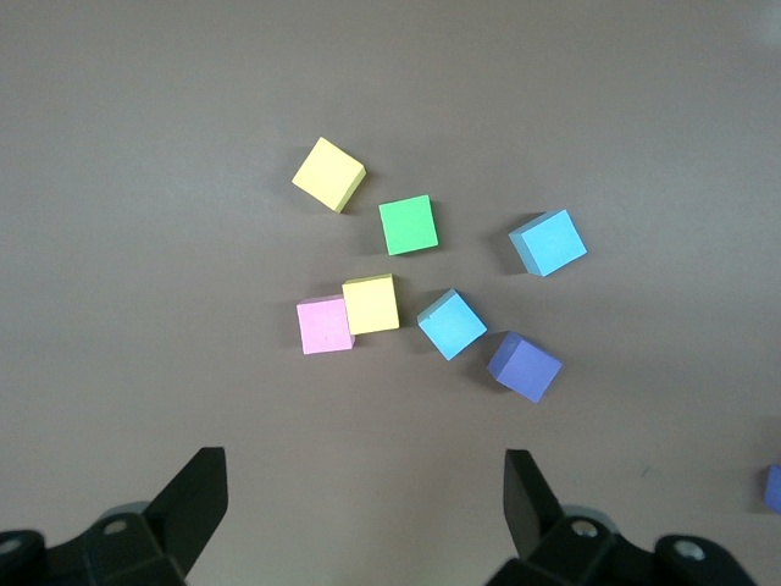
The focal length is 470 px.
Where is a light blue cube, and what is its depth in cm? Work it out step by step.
Location: (549, 243)
Endpoints: (535, 218), (561, 266)
Apparent size = √((561 - 535)² + (266 - 218)²) = 55 px
Physical size ≈ 6.7 cm
Distance = focal length · physical size / apparent size = 470 · 6.7 / 55 = 57.3 cm
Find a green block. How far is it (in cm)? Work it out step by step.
Location: (408, 219)
Endpoints: (403, 200), (414, 250)
Apparent size = √((414 - 403)² + (250 - 200)²) = 51 px
Physical size ≈ 6.0 cm
Distance = focal length · physical size / apparent size = 470 · 6.0 / 51 = 55.3 cm
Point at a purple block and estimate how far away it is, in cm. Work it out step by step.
Location: (519, 365)
Endpoints: (497, 350), (549, 384)
Apparent size = √((549 - 497)² + (384 - 350)²) = 62 px
Physical size ≈ 7.6 cm
Distance = focal length · physical size / apparent size = 470 · 7.6 / 62 = 57.6 cm
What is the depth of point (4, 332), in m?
0.629
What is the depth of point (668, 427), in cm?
65.6
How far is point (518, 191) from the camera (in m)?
0.615
